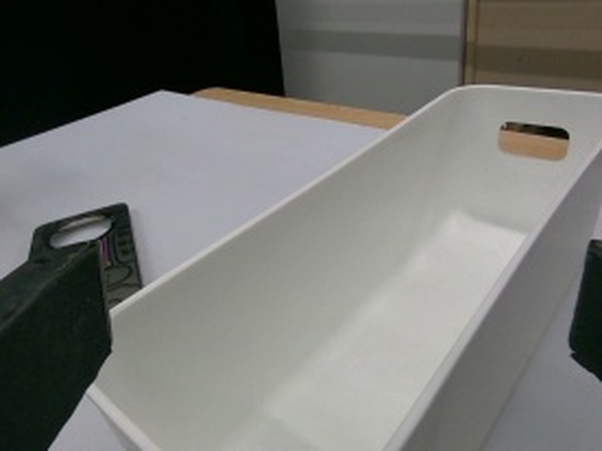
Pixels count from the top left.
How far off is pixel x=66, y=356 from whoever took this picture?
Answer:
7.8cm
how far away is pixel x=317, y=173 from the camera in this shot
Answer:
43.9cm
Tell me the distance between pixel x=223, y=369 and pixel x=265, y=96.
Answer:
59.3cm
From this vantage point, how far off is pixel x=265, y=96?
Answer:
72.9cm
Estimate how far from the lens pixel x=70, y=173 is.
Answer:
51.4cm
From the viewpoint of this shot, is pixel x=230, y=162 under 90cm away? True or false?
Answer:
true
